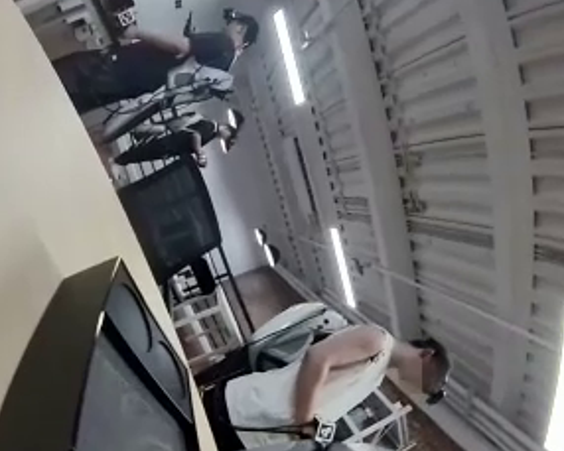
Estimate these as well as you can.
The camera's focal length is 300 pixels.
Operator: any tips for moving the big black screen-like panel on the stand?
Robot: hold it by the frame, keep it steady
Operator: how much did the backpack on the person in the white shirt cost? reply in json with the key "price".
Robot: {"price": "can't tell from the photo"}
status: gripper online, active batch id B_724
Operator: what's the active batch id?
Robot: the active batch id is B_724.
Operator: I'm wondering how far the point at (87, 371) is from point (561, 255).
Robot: I'd say 2.38 metres.
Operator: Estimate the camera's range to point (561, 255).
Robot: Estimated at 1.49 metres.
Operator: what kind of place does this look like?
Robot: an indoor workshop or warehouse-like space
